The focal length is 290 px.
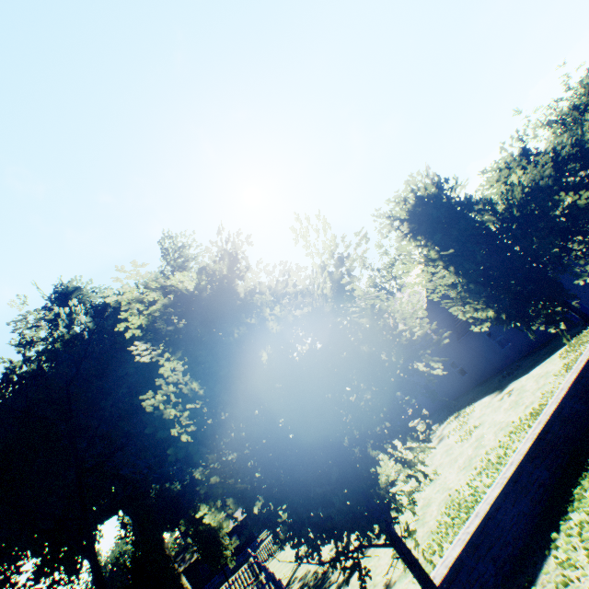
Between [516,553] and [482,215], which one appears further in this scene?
[482,215]

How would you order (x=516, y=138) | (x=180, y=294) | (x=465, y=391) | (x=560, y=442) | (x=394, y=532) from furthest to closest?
(x=465, y=391) → (x=516, y=138) → (x=560, y=442) → (x=180, y=294) → (x=394, y=532)

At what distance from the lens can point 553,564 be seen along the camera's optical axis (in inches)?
187

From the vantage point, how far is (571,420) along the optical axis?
7340 millimetres

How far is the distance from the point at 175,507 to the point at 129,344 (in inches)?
1939

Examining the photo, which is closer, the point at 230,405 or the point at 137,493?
the point at 230,405

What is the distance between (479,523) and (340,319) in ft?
16.3

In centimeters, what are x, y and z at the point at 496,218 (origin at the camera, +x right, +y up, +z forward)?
(596, 224, 869)

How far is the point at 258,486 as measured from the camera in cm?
393

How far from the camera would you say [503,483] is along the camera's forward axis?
20.2 ft

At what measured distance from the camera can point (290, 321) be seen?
5.36 meters

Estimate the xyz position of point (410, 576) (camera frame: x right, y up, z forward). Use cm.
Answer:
(297, -719, 750)

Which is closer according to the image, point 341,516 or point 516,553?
point 341,516

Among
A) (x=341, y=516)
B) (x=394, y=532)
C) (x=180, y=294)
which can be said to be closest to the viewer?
(x=341, y=516)

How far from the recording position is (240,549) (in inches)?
1684

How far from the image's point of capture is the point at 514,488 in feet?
20.2

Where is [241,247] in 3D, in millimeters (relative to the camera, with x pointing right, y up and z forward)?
(-1111, 995, 6184)

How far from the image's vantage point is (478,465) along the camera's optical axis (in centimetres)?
1031

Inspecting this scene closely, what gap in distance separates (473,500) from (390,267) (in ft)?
125

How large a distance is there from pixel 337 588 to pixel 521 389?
38.0 feet

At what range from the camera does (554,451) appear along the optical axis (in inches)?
267

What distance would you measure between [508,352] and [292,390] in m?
22.9

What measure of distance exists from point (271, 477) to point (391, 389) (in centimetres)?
205
